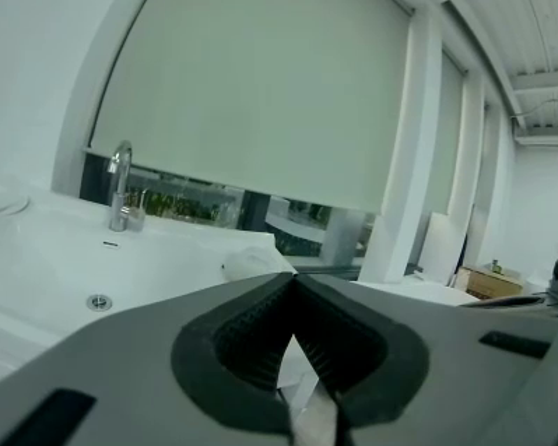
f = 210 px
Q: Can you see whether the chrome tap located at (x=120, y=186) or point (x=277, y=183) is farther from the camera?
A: Point (x=277, y=183) sits farther back.
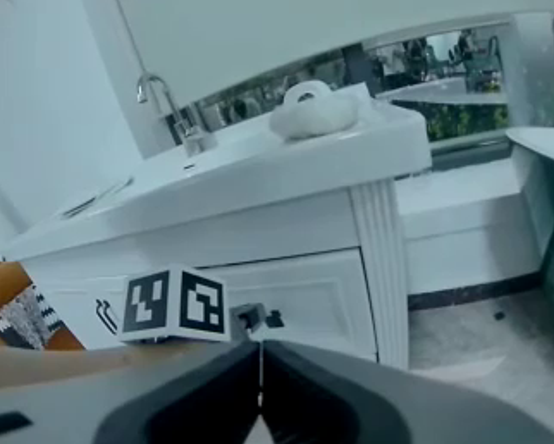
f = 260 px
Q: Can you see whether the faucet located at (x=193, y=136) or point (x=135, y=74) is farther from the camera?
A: Point (x=135, y=74) sits farther back.
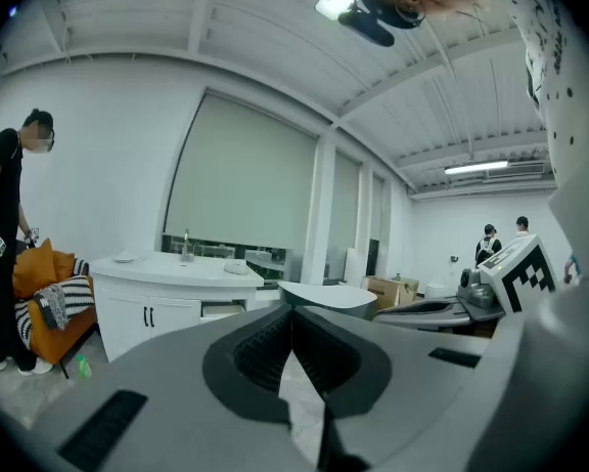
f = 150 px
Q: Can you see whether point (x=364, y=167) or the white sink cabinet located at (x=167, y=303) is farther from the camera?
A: Point (x=364, y=167) sits farther back.
